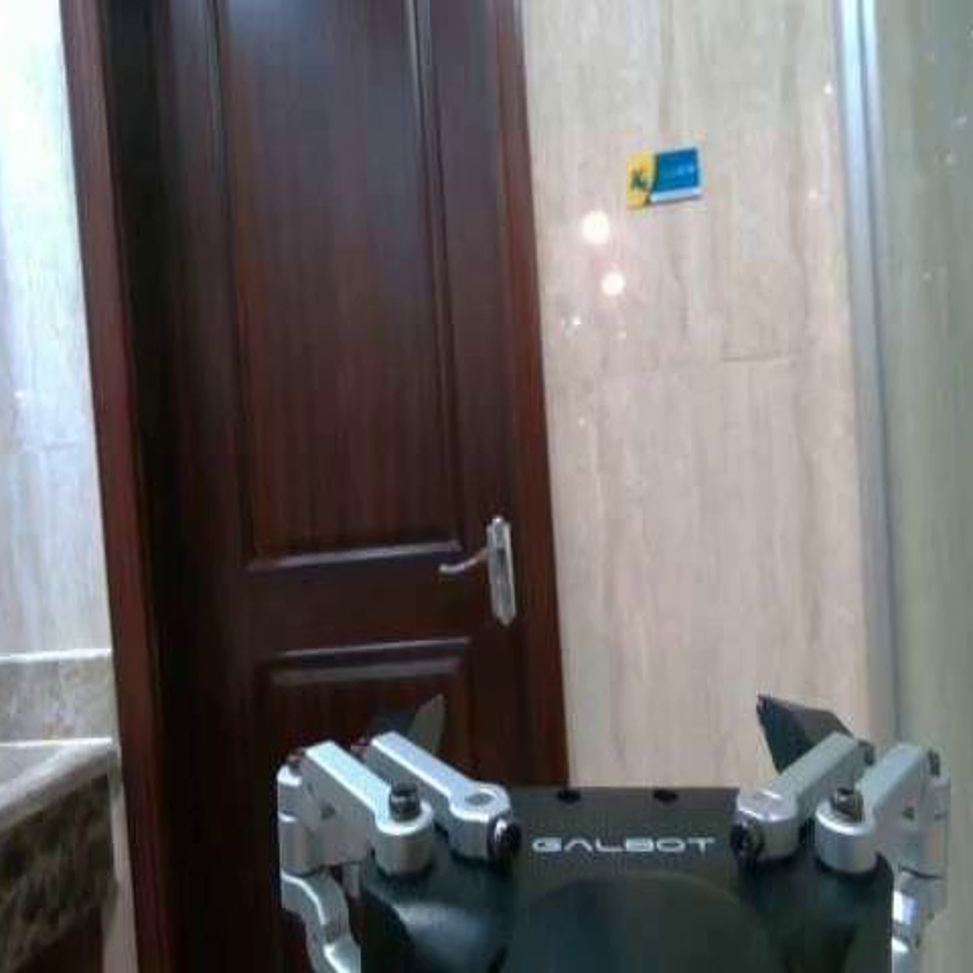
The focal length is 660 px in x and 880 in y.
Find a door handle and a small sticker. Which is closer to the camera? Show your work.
Door handle: at (495, 552), depth: about 126.6 cm
Small sticker: at (663, 177), depth: about 112.8 cm
Depths: 112.8 < 126.6
Answer: small sticker
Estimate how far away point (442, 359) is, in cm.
127.6
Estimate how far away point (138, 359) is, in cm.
123.9
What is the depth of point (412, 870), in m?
0.12
